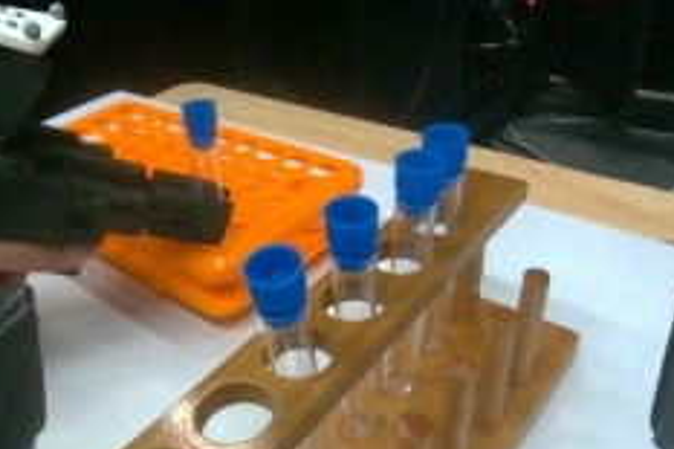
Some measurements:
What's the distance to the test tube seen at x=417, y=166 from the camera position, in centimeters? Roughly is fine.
21 centimeters.

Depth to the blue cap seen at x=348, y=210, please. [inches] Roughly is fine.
7 inches.

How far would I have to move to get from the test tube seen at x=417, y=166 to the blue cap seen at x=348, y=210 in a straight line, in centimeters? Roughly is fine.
4 centimeters.

